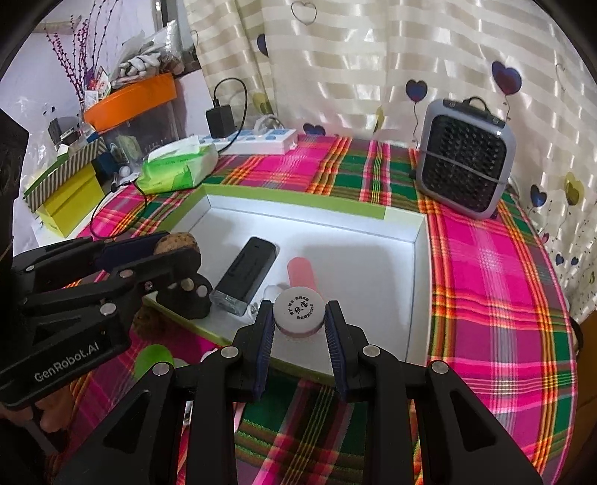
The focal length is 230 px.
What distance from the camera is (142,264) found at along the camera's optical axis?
9.5cm

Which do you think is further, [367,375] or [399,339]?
[399,339]

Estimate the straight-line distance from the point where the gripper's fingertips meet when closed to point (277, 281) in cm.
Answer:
6.2

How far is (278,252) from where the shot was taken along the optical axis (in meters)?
0.210

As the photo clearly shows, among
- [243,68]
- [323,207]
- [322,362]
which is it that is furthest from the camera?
[243,68]

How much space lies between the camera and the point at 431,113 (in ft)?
0.635

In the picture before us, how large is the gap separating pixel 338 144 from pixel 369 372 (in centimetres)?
40.6

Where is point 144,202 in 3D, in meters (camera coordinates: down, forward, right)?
(-0.080, 0.314, -0.255)

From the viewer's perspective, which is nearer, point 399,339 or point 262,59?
point 399,339

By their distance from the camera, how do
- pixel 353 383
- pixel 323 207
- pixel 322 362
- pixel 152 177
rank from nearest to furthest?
pixel 353 383
pixel 322 362
pixel 323 207
pixel 152 177

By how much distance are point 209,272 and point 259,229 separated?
0.068m

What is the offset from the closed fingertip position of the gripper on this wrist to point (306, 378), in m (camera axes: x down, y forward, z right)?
(0.045, 0.001, 0.004)

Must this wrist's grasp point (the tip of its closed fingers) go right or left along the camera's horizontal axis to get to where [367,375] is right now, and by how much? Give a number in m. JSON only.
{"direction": "right", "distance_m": 0.023}

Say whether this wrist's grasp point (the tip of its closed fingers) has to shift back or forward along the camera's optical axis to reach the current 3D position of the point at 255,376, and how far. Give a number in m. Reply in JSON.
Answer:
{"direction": "back", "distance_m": 0.059}

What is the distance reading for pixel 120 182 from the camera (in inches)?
15.99

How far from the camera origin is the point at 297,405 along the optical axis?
0.120 m

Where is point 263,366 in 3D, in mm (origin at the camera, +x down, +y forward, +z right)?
(44, 79, -13)

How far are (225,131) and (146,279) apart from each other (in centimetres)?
39.9

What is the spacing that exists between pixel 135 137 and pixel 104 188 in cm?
14.7

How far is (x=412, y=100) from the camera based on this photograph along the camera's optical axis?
298mm

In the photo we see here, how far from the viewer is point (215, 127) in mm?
393

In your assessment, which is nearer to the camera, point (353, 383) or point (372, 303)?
point (353, 383)

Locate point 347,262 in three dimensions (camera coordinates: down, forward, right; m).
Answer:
(0.010, 0.195, 0.043)

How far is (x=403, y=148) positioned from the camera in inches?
14.93

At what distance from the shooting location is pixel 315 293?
0.117 m

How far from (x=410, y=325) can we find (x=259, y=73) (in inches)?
19.29

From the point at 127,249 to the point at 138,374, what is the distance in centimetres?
8.2
